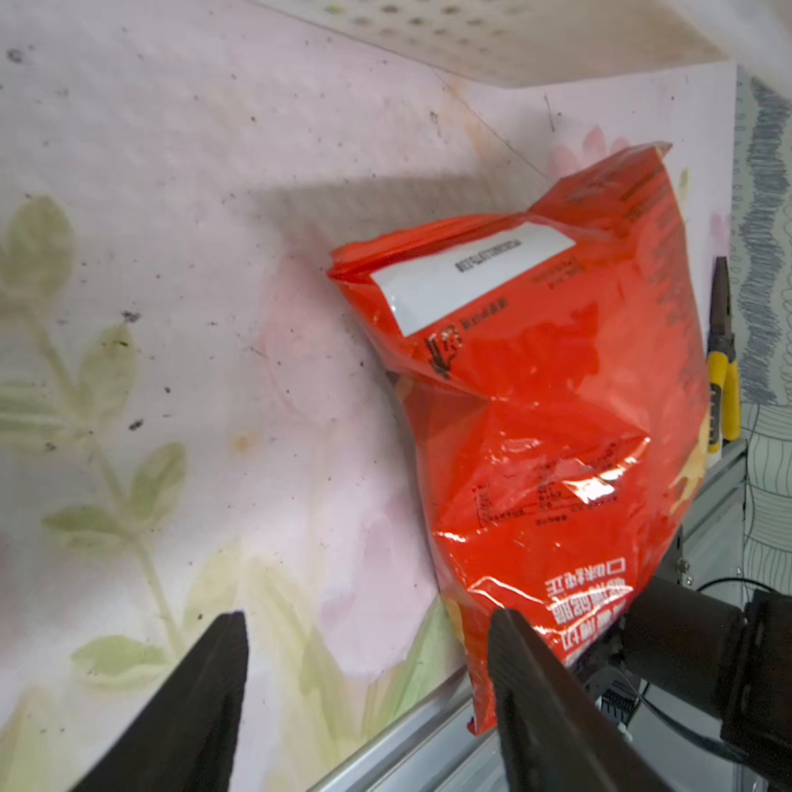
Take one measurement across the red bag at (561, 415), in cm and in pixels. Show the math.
Actual size ≈ 16.2 cm
Edges: (498, 215), (623, 608)
Size in the image = sqrt((623 - 498)^2 + (608 - 215)^2) = 412 px
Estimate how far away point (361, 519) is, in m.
0.179
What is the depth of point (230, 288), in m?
0.141
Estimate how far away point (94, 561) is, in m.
0.124
